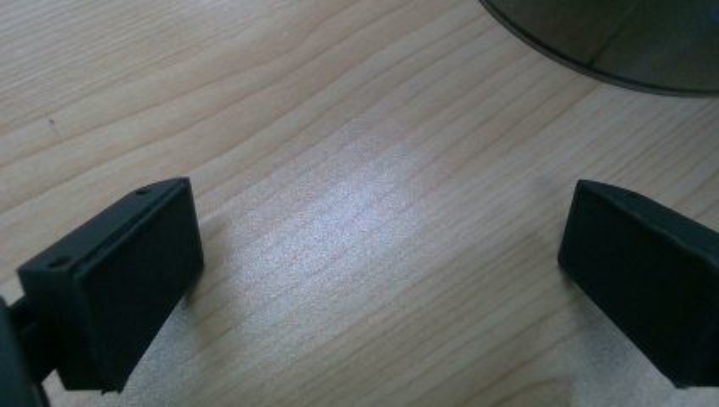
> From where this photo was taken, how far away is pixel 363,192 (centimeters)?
Looks like 10.8 cm.
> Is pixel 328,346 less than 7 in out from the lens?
yep
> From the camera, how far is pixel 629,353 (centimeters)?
9.3 cm, roughly.
